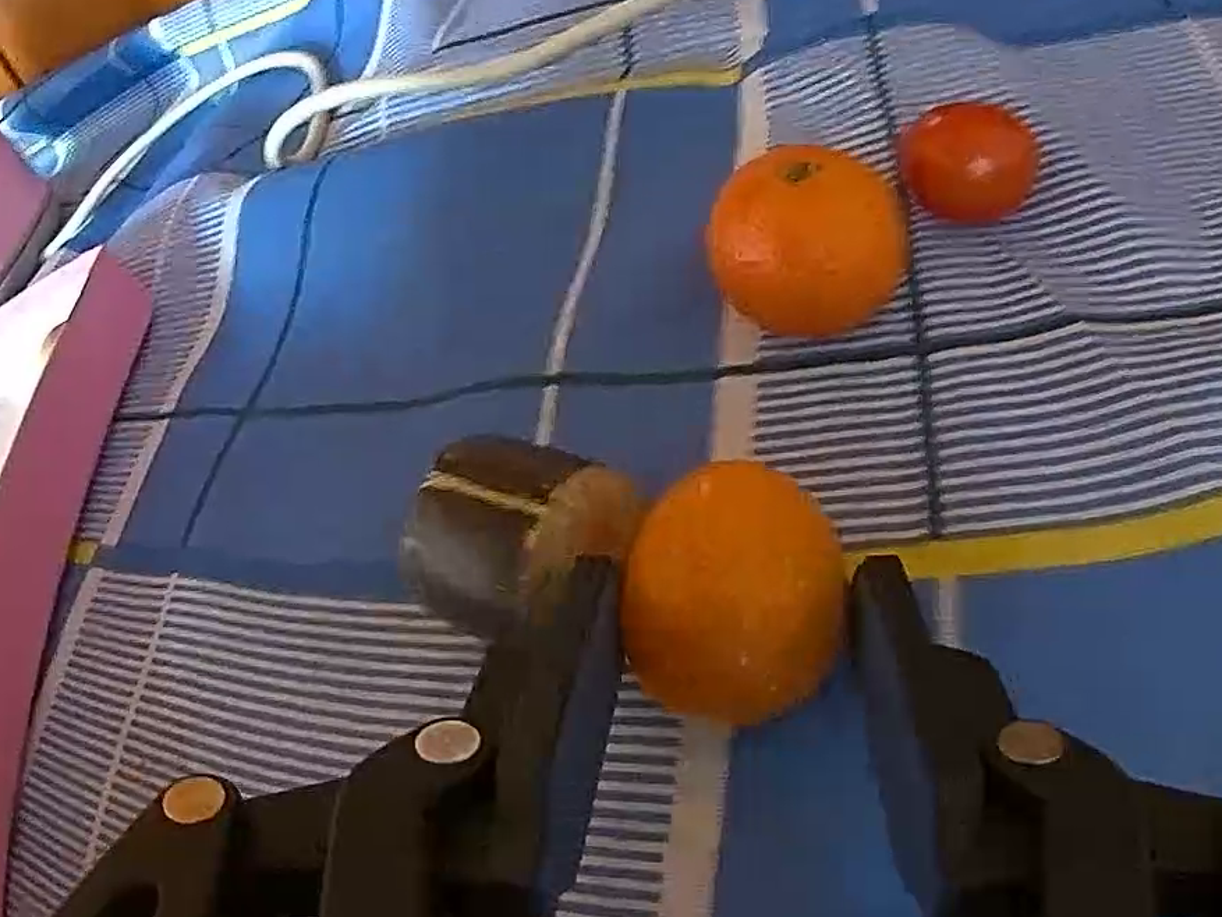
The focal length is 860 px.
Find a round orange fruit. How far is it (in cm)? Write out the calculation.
Position in the image: (804, 229)
Edges: (707, 241), (906, 241)
Span in the image = 906 - 707 = 199 px
Actual span ~ 3.8 cm
Depth = focal length * actual span / span in the image = 860 * 3.8 / 199 = 16.4 cm
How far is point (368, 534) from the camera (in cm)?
16.7
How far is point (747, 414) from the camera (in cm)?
16.6
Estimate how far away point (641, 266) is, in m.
0.20
